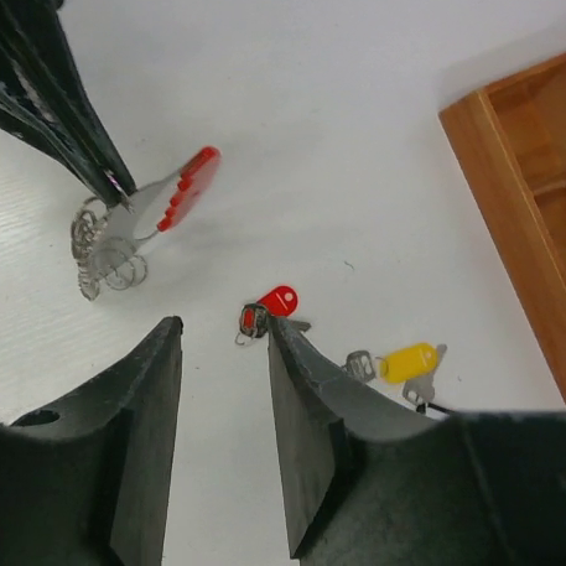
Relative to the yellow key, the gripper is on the left.
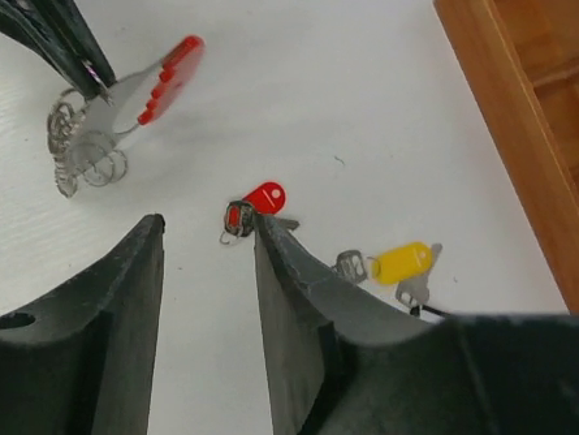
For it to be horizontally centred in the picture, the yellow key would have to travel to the left.
